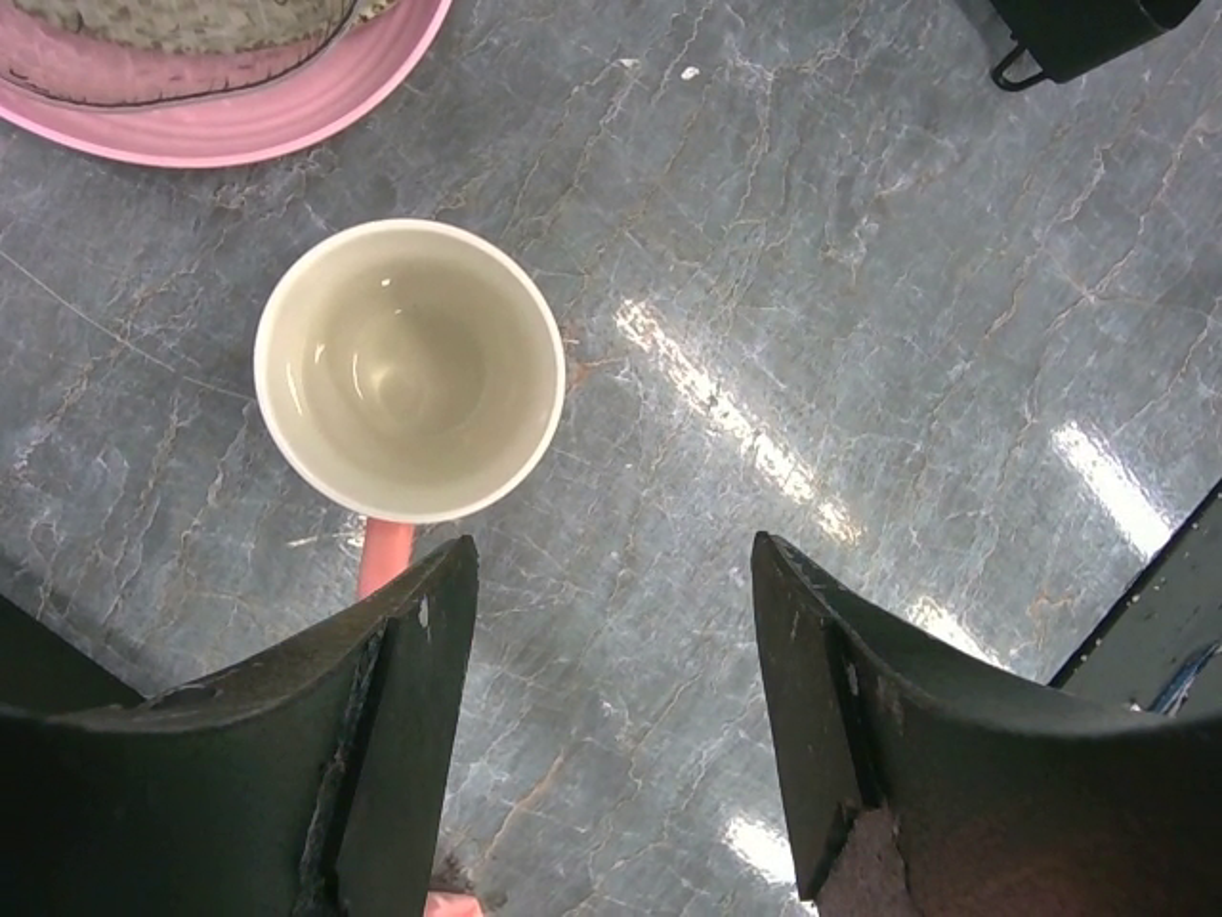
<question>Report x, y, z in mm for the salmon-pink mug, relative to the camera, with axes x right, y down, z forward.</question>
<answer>[-85, -43, 299]</answer>
